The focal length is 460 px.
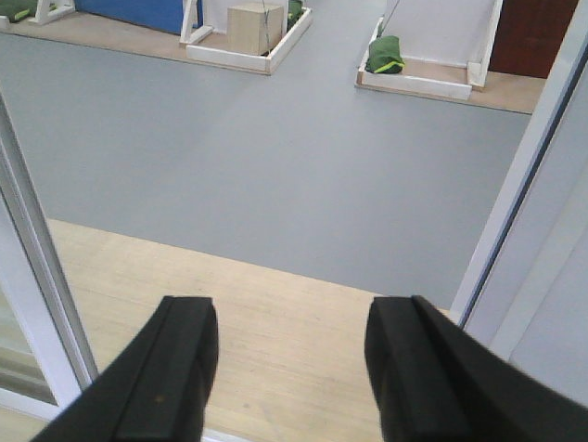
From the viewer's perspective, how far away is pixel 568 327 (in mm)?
454

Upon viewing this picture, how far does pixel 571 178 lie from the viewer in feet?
1.253

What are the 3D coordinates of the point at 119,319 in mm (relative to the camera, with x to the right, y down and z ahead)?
(-473, 267, 1258)

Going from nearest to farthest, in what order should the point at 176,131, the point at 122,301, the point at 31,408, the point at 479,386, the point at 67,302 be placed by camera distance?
the point at 479,386 < the point at 67,302 < the point at 31,408 < the point at 122,301 < the point at 176,131

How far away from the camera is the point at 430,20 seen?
9.097 ft

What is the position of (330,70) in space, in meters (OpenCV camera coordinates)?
(0.218, -0.907, 2.738)

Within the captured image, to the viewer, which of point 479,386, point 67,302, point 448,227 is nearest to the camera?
point 479,386

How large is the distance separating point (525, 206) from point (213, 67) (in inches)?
99.70

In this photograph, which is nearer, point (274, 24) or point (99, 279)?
point (99, 279)

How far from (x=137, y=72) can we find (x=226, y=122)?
0.757 metres

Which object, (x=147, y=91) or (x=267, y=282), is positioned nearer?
(x=267, y=282)

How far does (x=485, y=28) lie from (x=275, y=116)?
1.442 meters

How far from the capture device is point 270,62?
2611 mm

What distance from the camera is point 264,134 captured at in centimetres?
211.2

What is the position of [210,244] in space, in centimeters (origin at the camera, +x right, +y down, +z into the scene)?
(-28.0, 7.8, 152.9)

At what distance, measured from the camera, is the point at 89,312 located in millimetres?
1275

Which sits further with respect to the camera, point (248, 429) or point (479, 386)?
point (248, 429)

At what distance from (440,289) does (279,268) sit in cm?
50.5

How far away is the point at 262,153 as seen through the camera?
77.92 inches

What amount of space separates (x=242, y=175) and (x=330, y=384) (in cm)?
96.3

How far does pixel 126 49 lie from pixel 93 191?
4.734ft

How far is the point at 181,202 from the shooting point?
5.547 ft

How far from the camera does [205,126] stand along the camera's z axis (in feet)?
7.004
